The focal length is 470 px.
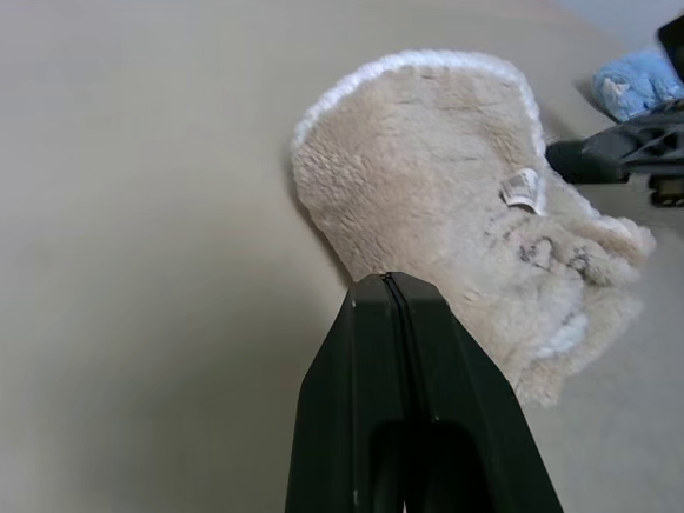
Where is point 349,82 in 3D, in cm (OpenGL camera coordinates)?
(0.3, 6.3, -16.8)

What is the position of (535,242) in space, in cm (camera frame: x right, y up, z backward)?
(6.8, 0.5, -16.4)

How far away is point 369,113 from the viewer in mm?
161

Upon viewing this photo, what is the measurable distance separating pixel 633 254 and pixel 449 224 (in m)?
0.085

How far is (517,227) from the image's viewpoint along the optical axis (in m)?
0.164

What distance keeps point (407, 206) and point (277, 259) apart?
0.053m

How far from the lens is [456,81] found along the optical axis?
182mm

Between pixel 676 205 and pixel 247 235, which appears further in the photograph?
pixel 676 205

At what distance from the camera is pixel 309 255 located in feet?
0.576

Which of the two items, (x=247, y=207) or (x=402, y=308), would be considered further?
(x=247, y=207)

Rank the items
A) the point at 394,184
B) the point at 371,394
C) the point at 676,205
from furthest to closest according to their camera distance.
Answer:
the point at 676,205, the point at 394,184, the point at 371,394

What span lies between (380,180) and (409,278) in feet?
0.235

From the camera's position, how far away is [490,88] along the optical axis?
17.6 centimetres

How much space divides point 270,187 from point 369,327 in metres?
0.134

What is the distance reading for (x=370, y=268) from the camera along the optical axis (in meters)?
0.151

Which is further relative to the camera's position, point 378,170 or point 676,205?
point 676,205

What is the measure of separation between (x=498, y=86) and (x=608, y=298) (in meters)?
0.090

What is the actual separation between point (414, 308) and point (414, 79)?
0.126 metres

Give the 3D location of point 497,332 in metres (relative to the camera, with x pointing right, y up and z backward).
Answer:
(0.046, -0.023, -0.139)

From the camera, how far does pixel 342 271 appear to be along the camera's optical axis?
6.87 inches

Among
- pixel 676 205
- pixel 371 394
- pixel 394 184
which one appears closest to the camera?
pixel 371 394

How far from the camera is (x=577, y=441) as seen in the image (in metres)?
0.162

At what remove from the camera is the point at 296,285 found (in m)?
0.165
